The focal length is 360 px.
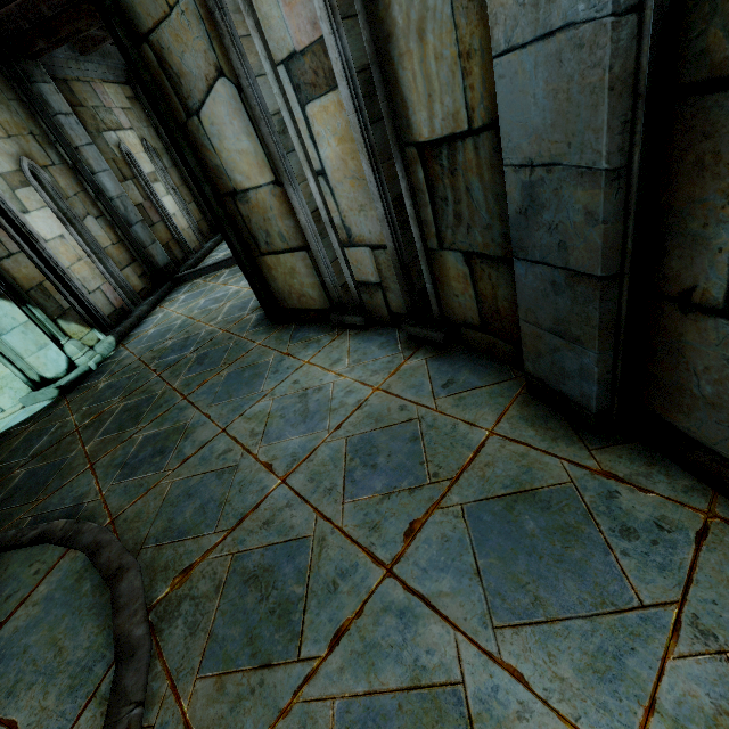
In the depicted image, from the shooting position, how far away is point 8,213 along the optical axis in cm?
492

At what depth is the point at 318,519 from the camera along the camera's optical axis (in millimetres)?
2025

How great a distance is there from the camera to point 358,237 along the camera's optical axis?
9.66 feet

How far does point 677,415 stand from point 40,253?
7.25 metres

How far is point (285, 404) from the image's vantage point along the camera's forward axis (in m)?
2.99

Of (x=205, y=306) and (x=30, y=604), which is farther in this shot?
(x=205, y=306)

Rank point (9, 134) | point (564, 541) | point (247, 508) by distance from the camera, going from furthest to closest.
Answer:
point (9, 134) → point (247, 508) → point (564, 541)

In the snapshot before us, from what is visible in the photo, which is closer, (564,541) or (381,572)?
(564,541)

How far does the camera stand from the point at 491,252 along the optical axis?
2.06 m

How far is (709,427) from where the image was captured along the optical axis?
1401mm

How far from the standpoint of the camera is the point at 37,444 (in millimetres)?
3912

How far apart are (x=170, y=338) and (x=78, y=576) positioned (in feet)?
11.5

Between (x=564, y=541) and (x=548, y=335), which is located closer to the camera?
(x=564, y=541)

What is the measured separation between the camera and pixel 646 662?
1192 mm

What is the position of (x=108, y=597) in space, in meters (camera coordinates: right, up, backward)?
(-1.46, -1.33, -2.07)

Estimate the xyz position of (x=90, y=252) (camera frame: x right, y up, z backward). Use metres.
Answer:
(-4.50, 1.84, -5.99)

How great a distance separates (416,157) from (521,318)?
1.11 meters

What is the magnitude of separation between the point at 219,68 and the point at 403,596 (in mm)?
3584

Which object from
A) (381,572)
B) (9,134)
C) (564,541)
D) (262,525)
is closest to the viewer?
(564,541)

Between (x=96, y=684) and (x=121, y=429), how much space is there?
7.62 feet

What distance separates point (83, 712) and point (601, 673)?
2.16 metres

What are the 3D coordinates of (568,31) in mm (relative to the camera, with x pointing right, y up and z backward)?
(597, 972, -1063)

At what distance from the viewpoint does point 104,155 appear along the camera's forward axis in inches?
275
